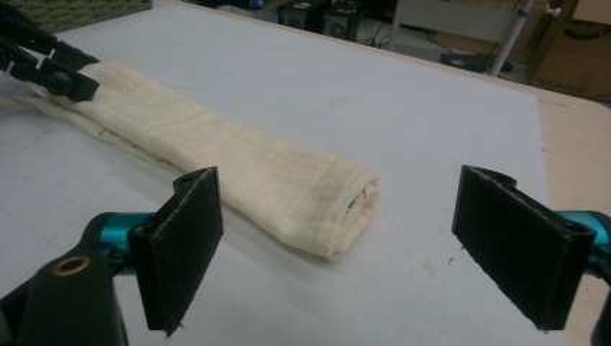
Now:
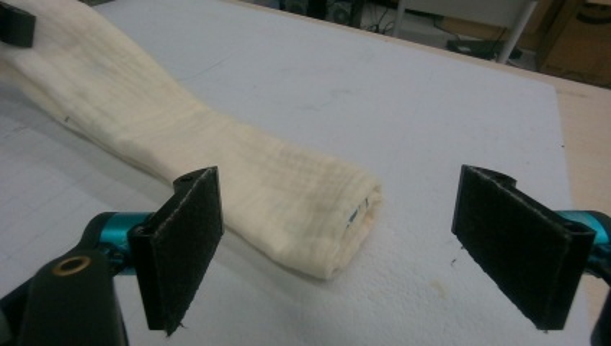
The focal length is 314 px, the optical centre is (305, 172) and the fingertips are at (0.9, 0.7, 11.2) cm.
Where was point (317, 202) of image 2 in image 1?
[320, 193]
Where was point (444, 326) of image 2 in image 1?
[434, 300]
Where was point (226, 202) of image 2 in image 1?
[240, 191]
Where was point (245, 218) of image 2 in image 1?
[256, 204]
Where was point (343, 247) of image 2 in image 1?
[343, 231]
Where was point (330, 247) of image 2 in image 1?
[331, 228]
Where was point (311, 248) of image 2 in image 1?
[315, 230]
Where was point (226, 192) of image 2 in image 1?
[240, 183]
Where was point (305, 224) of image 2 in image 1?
[309, 211]
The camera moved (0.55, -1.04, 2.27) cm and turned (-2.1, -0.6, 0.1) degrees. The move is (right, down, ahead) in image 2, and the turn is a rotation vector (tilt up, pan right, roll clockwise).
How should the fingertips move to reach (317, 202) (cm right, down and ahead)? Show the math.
Match in image 1: (320, 193)
Lens distortion: small
With the camera's turn undone = (320, 193) rotated by (2.1, 0.6, -0.1) degrees = (323, 181)
Shift in y = 181 - 202 = -21 px
Pixels from centre = 181 - 172 = 9 px
Depth = (focal length * move down - pixels from centre * move ahead) / shift = (314 * (-1.04) - 9 * 2.27) / (-21) = (-326.56 - 20.43) / (-21) = -346.99 / (-21) = 16.5 cm
Right of the camera = (x - centre x) * depth / focal length = (317 - 305) * 16.5 / 314 = 0.6 cm
Down from the camera = (y - centre y) * depth / focal length = (202 - 172) * 16.5 / 314 = 1.6 cm
Offset = (right, down, depth) - fingertips = (0.6, 1.6, 16.5) - (0.9, 0.7, 11.2) = (-0.3, 0.9, 5.3) cm
Between the fingers? no
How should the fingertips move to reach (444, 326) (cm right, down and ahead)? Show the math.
Match in image 1: (434, 300)
Lens distortion: small
With the camera's turn undone = (434, 300) rotated by (2.1, 0.6, -0.1) degrees = (436, 287)
Shift in y = 287 - 326 = -39 px
Pixels from centre = 287 - 172 = 115 px
Depth = (focal length * move down - pixels from centre * move ahead) / shift = (314 * (-1.04) - 115 * 2.27) / (-39) = (-326.56 - 261.05) / (-39) = -587.61 / (-39) = 15.1 cm
Right of the camera = (x - centre x) * depth / focal length = (444 - 305) * 15.1 / 314 = 6.7 cm
Down from the camera = (y - centre y) * depth / focal length = (326 - 172) * 15.1 / 314 = 7.4 cm
Offset = (right, down, depth) - fingertips = (6.7, 7.4, 15.1) - (0.9, 0.7, 11.2) = (5.8, 6.7, 3.9) cm
Between the fingers? no
